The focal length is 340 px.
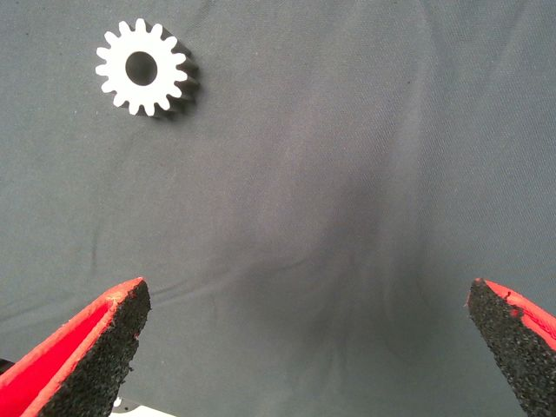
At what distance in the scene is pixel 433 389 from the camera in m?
0.220

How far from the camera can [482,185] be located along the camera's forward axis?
189 mm

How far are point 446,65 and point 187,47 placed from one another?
0.135 meters

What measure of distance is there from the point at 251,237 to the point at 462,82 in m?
0.142

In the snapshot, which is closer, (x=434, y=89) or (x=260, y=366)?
(x=434, y=89)

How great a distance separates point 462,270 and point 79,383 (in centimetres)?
20.2

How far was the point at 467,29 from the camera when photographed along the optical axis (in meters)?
0.170

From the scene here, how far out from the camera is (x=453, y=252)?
7.81 inches

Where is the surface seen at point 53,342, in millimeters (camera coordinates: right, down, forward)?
(-47, 27, 69)

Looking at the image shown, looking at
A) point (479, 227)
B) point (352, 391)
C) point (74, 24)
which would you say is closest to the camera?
point (74, 24)

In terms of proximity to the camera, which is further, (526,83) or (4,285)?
(4,285)

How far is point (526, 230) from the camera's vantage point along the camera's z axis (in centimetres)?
19.6

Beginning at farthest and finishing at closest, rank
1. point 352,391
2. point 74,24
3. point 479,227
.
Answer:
point 352,391
point 479,227
point 74,24

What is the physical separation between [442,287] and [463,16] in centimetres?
14.9

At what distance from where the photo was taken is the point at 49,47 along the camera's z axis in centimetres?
16.9

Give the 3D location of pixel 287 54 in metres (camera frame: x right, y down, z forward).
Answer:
(0.003, -0.083, 0.172)

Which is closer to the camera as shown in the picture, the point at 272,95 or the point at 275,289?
the point at 272,95

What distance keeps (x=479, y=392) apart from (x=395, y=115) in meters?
0.191

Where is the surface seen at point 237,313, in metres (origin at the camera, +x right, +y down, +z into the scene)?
(-0.027, 0.060, 0.206)

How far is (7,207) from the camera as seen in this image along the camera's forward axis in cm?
18.8

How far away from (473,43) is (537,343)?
15.9cm

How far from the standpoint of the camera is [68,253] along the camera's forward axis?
19.5 centimetres

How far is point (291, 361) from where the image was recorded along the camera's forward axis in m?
0.214
